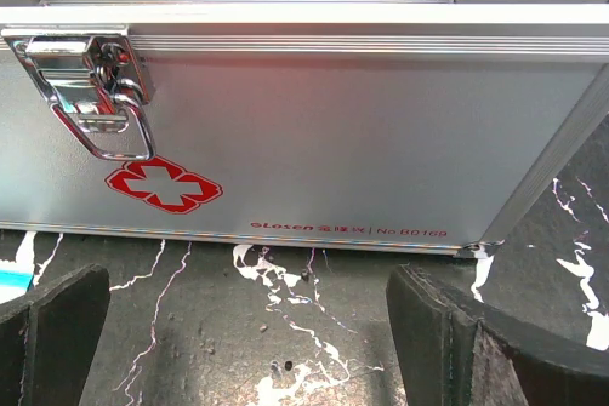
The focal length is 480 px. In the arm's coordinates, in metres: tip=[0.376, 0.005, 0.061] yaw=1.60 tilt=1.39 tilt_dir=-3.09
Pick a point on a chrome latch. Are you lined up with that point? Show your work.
Chrome latch: pixel (96, 87)
Spot straight below the gripper: (261, 319)
Error right in the picture: about -0.028 m
Error up in the picture: about 0.022 m
Picture right, in the arm's axes = (cos(yaw), sin(yaw)) = (cos(1.60), sin(1.60)) = (-0.029, 1.000)
Picture up, in the arm's axes = (-sin(yaw), cos(yaw)) = (-1.000, -0.029)
Move = error right * picture right + error up * picture up = -0.028 * (-0.029, 1.000) + 0.022 * (-1.000, -0.029) = (-0.021, -0.029) m
Goal = tip + move = (0.376, 0.005) + (-0.021, -0.029) = (0.355, -0.024) m
Distance to move = sqrt((-0.021)^2 + (-0.029)^2) = 0.036 m
Lined up (within 0.02 m)? 0.036 >= 0.02, so no
